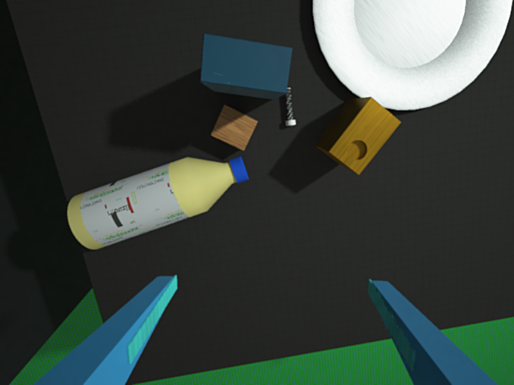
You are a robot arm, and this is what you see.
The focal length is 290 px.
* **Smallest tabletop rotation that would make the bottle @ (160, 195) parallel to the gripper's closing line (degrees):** 19
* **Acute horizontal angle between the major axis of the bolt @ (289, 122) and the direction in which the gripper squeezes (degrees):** 83
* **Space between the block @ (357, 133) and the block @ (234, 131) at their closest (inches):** 3
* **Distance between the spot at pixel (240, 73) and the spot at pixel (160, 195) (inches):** 6
